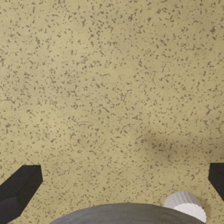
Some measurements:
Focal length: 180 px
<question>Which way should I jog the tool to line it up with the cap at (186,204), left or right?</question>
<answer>right</answer>
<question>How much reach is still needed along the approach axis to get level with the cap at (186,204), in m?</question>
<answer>0.099 m</answer>
